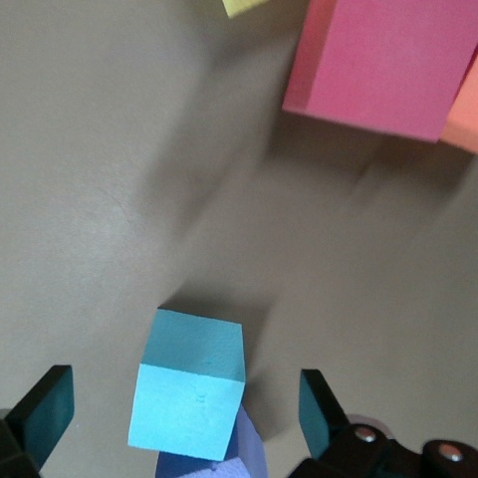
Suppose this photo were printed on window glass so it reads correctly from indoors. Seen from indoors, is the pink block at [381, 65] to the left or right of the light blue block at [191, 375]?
right
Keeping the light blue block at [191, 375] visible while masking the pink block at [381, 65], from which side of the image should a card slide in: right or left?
right
